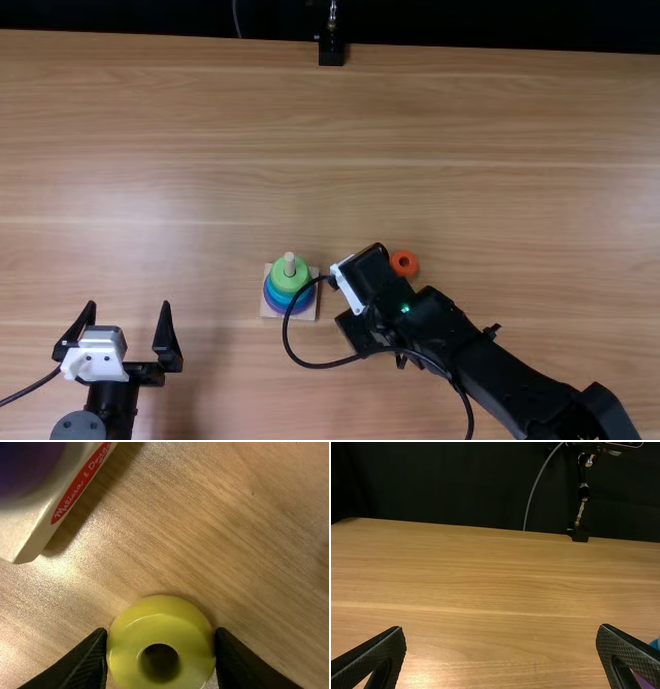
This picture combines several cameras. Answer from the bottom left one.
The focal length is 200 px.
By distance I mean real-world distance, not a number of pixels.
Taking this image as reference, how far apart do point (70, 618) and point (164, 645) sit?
0.050 metres

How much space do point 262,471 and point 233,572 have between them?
0.047 m

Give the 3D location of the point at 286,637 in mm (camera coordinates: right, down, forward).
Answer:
(63, 36, 99)

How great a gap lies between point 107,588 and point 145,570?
0.021 metres

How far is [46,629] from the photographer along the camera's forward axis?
0.102m

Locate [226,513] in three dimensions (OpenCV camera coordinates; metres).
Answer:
(0.029, -0.024, 0.090)

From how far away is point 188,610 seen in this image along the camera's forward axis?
8.8 centimetres

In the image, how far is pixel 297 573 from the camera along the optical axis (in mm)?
94

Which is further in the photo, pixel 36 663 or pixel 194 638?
pixel 36 663

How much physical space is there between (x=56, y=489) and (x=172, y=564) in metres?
0.056

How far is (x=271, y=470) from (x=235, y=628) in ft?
0.244

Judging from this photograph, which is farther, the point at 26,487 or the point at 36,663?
the point at 36,663

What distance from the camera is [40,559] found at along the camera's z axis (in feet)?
0.314

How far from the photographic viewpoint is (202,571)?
95mm

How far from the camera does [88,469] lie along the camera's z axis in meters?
0.076

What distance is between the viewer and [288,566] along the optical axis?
9.3 centimetres

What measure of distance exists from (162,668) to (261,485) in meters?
0.095

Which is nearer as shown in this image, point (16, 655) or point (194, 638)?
point (194, 638)

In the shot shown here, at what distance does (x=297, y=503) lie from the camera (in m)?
0.088

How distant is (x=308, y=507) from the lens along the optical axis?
89mm

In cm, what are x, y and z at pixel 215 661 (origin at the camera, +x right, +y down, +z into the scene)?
(2.4, 4.1, 8.6)
